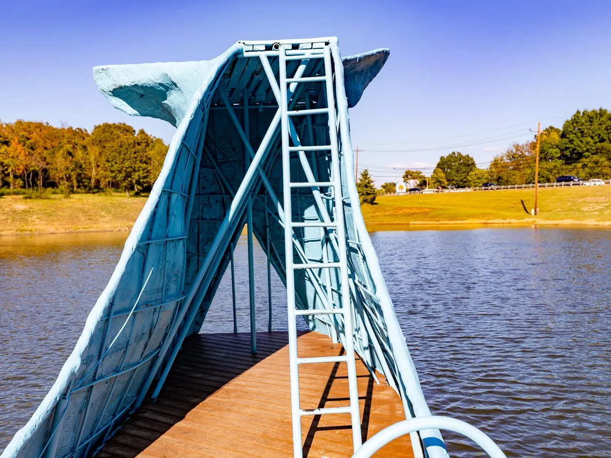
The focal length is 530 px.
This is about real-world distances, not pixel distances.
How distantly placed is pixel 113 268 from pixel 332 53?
88.2 ft

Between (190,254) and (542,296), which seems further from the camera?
(542,296)

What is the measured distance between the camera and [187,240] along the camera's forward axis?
10.8 meters

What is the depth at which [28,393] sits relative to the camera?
1186 centimetres

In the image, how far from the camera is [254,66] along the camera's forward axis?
27.8ft

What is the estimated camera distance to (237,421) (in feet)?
24.6

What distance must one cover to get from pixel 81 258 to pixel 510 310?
28759mm

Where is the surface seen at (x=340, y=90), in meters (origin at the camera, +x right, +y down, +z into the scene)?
(0.49, -1.98, 7.55)

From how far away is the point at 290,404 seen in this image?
8.05 metres

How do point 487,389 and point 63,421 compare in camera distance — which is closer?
point 63,421

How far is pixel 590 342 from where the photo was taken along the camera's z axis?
14.4m

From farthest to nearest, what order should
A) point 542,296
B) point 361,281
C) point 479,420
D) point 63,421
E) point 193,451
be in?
point 542,296
point 479,420
point 361,281
point 193,451
point 63,421

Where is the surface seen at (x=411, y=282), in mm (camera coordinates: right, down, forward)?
(5067, 2526, 25217)

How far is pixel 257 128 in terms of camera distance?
1074 centimetres

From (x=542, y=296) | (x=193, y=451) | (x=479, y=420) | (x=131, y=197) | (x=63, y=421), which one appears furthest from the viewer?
(x=131, y=197)

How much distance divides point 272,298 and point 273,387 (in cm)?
1390

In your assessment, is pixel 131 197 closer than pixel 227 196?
No

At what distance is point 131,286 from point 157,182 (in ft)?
4.31

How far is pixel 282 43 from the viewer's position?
7.97 meters

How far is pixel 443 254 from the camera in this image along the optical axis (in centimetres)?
3567

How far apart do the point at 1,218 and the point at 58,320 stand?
47624 mm

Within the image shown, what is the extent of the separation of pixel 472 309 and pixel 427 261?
13309mm

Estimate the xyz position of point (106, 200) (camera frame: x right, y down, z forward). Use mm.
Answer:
(-26953, -3869, 72833)
